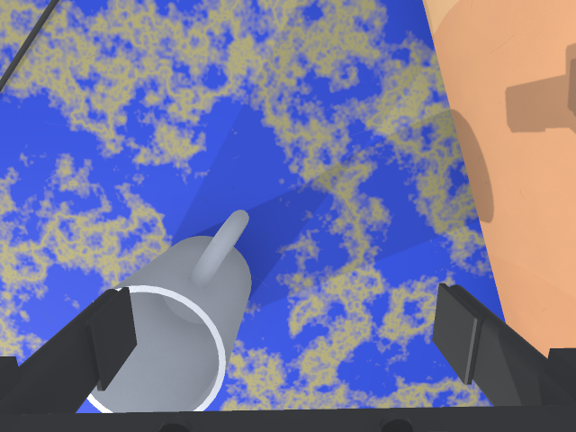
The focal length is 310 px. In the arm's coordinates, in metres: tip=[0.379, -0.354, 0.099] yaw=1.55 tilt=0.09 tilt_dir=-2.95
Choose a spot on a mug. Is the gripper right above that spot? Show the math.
Mug: pixel (177, 333)
Spot straight below the gripper: (287, 231)
Error right in the image ≈ -0.078 m
Error up in the image ≈ -0.068 m
Image right, in the arm's axes = (cos(yaw), sin(yaw)) = (cos(1.55), sin(1.55)) = (0.021, 1.000)
Image up, in the arm's axes = (-sin(yaw), cos(yaw)) = (-1.000, 0.021)
Move = error right × image right + error up × image up = -0.078 × (0.021, 1.000) + (-0.068) × (-1.000, 0.021) = (0.066, -0.079) m
New position = tip + move = (0.379, -0.354) + (0.066, -0.079) = (0.445, -0.433) m
Length of the move = √(0.066² + (-0.079)²) = 0.103 m
Lined up (within 0.02 m)? 0.103 ≥ 0.02, so no
